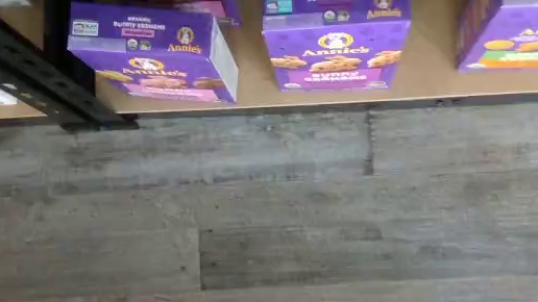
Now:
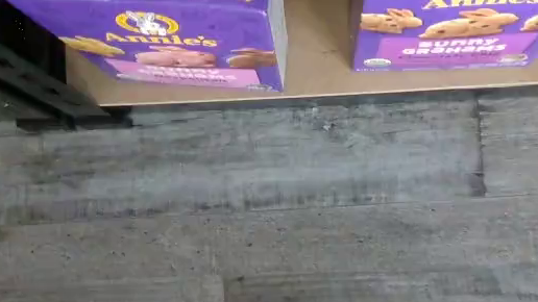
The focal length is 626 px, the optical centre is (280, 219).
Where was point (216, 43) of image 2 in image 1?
[185, 74]
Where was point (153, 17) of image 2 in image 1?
[149, 60]
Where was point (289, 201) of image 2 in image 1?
[243, 178]
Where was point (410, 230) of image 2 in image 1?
[323, 197]
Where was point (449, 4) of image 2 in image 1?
[317, 53]
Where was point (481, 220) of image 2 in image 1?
[370, 190]
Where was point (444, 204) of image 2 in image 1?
[346, 180]
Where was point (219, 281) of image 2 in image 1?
[196, 232]
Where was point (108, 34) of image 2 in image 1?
[124, 69]
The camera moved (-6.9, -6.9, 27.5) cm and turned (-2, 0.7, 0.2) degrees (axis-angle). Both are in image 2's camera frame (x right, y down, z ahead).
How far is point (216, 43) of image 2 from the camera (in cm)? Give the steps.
Match in image 1: (185, 74)
Lens distortion: small
Corrected for the turn = (185, 74) rotated by (2, -0.7, -0.2) degrees = (176, 51)
Shift in x = 176 - 216 = -40 px
Pixels from centre = 176 - 280 = -104 px
Depth = (focal length * move right - pixels from centre * move ahead) / shift = (626 * (-6.9) - (-104) * 27.5) / (-40) = (-4319.4 - (-2860)) / (-40) = -1459.4 / (-40) = 36.5 cm
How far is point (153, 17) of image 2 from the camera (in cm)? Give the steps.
Match in image 1: (149, 60)
Lens distortion: small
Corrected for the turn = (149, 60) rotated by (2, -0.7, -0.2) degrees = (139, 37)
Shift in y = 37 - 17 = 20 px
Pixels from centre = 37 - 219 = -182 px
Depth = (focal length * move down - pixels from centre * move ahead) / shift = (626 * (-6.9) - (-182) * 27.5) / 20 = (-4319.4 - (-5005)) / 20 = 685.6 / 20 = 34.3 cm
